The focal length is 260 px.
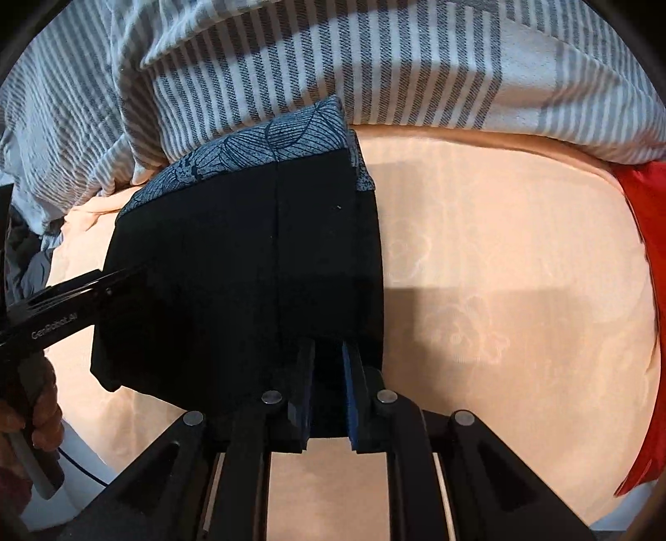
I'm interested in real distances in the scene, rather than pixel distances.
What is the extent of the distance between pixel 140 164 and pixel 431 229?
0.324 meters

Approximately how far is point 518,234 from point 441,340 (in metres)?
0.105

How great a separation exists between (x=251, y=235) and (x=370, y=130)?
14.8 cm

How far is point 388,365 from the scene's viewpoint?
0.528 ft

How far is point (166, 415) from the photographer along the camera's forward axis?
0.644 ft

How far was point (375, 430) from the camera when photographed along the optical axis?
0.222 feet

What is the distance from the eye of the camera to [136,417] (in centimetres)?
21.0

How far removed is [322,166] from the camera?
141mm

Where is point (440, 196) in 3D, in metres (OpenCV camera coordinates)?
(0.087, -0.069, 0.182)

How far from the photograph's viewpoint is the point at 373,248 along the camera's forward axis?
141 mm

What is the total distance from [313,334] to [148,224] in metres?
0.170

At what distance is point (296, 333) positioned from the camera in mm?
136

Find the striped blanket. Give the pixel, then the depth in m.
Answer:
[375, 63], 0.126 m

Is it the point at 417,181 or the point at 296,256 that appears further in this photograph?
the point at 417,181

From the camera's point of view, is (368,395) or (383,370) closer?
(368,395)

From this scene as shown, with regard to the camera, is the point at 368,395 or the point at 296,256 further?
the point at 296,256

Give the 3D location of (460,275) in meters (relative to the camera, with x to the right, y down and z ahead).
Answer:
(0.092, -0.006, 0.164)

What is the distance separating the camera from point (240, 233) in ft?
0.493

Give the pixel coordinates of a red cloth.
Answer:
(649, 258)
